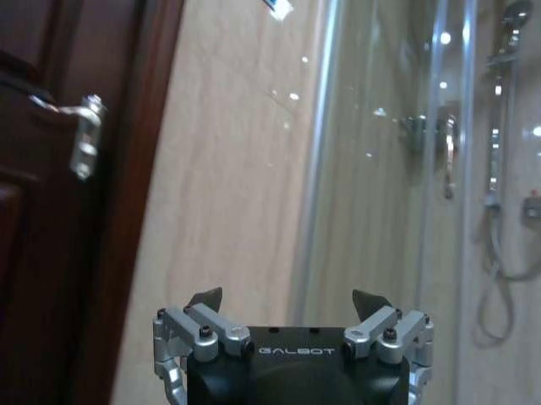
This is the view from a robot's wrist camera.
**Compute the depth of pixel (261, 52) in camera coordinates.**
about 0.780 metres

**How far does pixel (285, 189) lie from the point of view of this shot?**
about 0.818 metres

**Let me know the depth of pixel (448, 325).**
about 1.150 metres

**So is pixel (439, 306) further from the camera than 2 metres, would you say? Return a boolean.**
false

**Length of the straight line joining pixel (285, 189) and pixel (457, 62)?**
about 1.096 metres

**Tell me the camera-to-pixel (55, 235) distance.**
about 0.542 metres

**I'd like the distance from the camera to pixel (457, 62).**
about 1.308 metres

